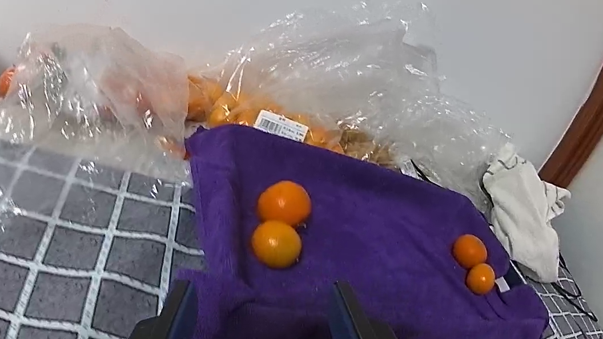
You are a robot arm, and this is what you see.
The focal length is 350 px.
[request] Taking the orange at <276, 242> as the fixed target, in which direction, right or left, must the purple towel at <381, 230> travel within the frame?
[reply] Left
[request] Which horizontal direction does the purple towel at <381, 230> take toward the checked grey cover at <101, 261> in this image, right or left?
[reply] Left
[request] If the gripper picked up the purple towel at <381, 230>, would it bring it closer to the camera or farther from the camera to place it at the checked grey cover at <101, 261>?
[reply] Closer
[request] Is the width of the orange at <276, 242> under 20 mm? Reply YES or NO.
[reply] NO
